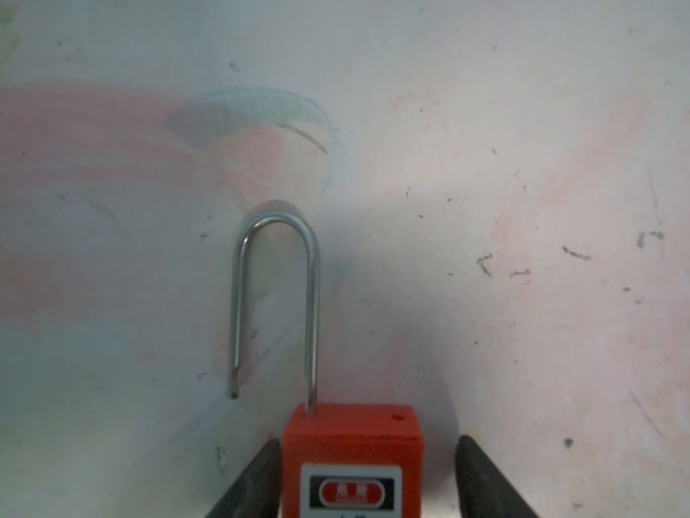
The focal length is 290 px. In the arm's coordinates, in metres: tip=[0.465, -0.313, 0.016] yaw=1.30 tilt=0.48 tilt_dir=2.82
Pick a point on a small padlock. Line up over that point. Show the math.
Small padlock: pixel (353, 448)
Where the gripper would land: (364, 451)
Offset right in the picture ≈ -0.003 m
Offset up in the picture ≈ 0.008 m
Picture right, in the arm's axes = (cos(yaw), sin(yaw)) = (cos(1.30), sin(1.30)) = (0.267, 0.964)
Picture up, in the arm's axes = (-sin(yaw), cos(yaw)) = (-0.964, 0.267)
Move = offset right · picture right + offset up · picture up = -0.003 · (0.267, 0.964) + 0.008 · (-0.964, 0.267) = (-0.009, -0.001) m
Goal = tip + move = (0.465, -0.313) + (-0.009, -0.001) = (0.456, -0.314) m
Length of the move = √((-0.009)² + (-0.001)²) = 0.009 m
Lined up already (within 0.02 m)? 0.009 < 0.02, so yes
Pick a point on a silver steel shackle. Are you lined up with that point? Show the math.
Silver steel shackle: pixel (273, 211)
Where the gripper would land: (364, 451)
Offset right in the picture ≈ -0.030 m
Offset up in the picture ≈ 0.075 m
Picture right, in the arm's axes = (cos(yaw), sin(yaw)) = (cos(1.30), sin(1.30)) = (0.267, 0.964)
Picture up, in the arm's axes = (-sin(yaw), cos(yaw)) = (-0.964, 0.267)
Move = offset right · picture right + offset up · picture up = -0.030 · (0.267, 0.964) + 0.075 · (-0.964, 0.267) = (-0.080, -0.009) m
Goal = tip + move = (0.465, -0.313) + (-0.080, -0.009) = (0.385, -0.322) m
Length of the move = √((-0.080)² + (-0.009)²) = 0.081 m
Lined up (within 0.02 m)? 0.081 ≥ 0.02, so no
